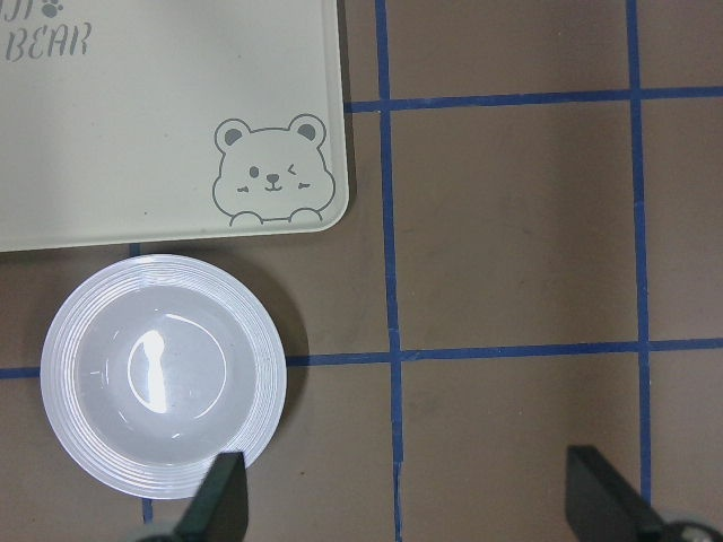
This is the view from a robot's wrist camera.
Prompt: If I add a logo on one half, which half keeps it off the plate at x=165, y=375, right or left?
Response: right

Prompt: Looking at this photo's reflection in a mirror, which side of the picture is the tray at x=148, y=137 on, right or left?
Response: right

